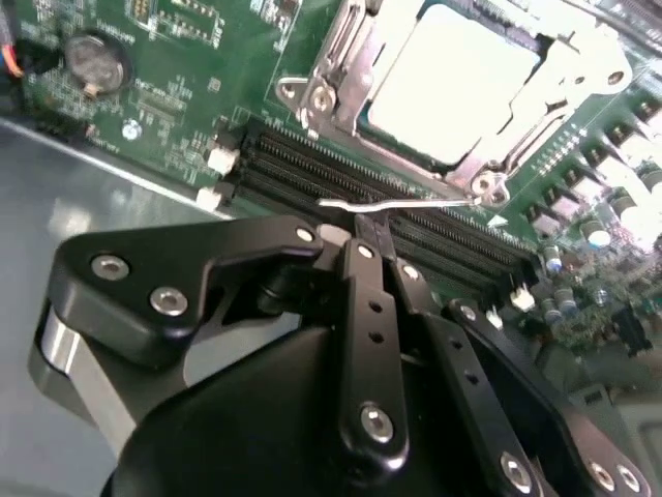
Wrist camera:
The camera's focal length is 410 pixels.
In the real scene, the surface at (553, 447) and the silvery square-frame cpu cover located at (569, 83) are separated by 109 millimetres, point to point.
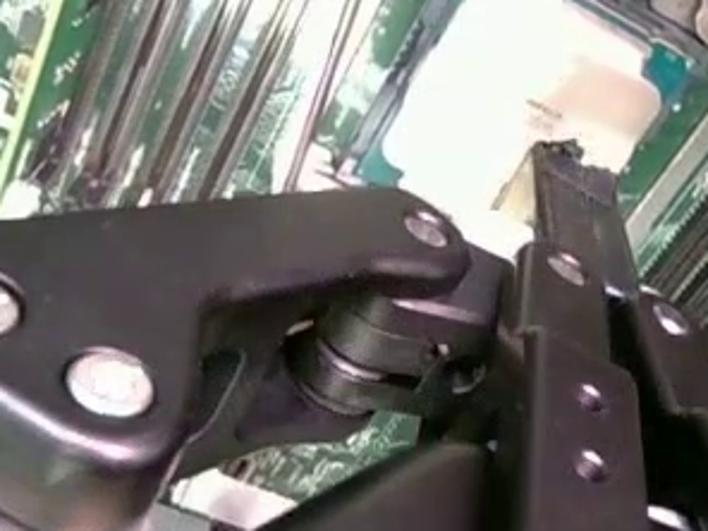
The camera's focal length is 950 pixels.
In the real scene, the surface at (477, 281) and the surface at (455, 266) are separated by 9 millimetres, point to point.
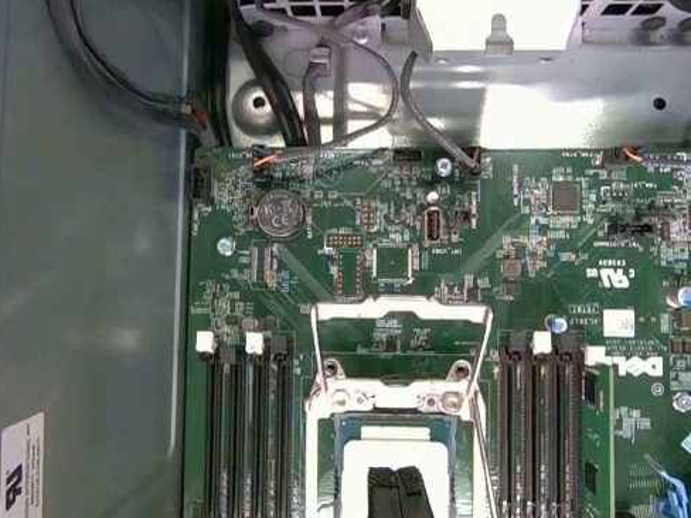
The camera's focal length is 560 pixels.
In the real scene, the surface at (37, 68) and the cpu cover located at (398, 306) are separated by 155 millimetres, point to point.
